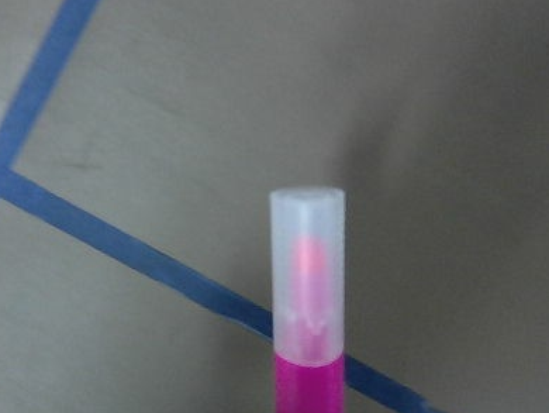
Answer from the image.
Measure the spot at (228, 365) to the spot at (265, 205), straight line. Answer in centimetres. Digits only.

6

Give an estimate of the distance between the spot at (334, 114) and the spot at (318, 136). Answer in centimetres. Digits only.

1

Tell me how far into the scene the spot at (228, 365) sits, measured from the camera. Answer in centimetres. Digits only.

24

